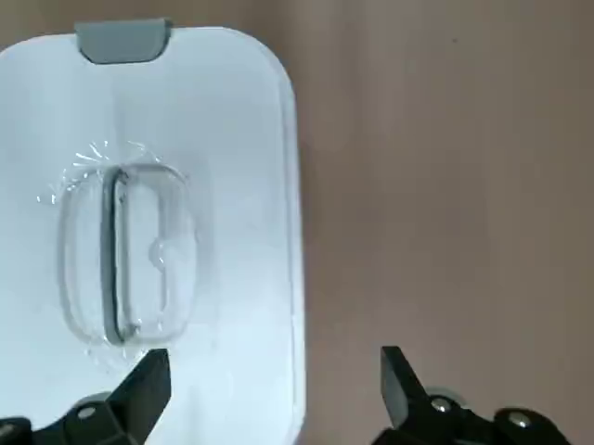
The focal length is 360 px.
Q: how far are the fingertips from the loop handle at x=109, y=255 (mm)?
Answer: roughly 156 mm
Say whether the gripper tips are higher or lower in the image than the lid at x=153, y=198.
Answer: In the image, the gripper tips appear lower than the lid at x=153, y=198.
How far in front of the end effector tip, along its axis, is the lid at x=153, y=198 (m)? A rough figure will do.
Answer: About 0.11 m.
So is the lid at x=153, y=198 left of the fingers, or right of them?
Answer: Left, that's it.
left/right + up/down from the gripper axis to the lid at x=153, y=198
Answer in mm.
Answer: Go 96 mm to the left and 61 mm up.
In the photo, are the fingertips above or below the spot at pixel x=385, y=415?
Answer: The fingertips appear above the spot at pixel x=385, y=415 in the photo.
